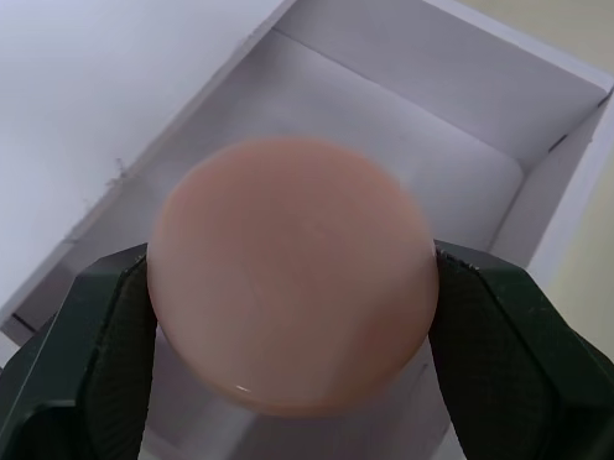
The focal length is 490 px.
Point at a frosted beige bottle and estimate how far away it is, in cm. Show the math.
Position in the image: (292, 267)
Endpoints: (182, 182), (401, 366)
Apparent span = sqrt((401 - 182)**2 + (366 - 182)**2) = 286 px
Actual span ~ 4.9 cm
Distance from the camera = focal length * actual span / apparent span = 490 * 4.9 / 286 = 8.4 cm
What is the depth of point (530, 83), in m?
0.144
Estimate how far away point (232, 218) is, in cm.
8.5
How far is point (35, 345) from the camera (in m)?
0.064
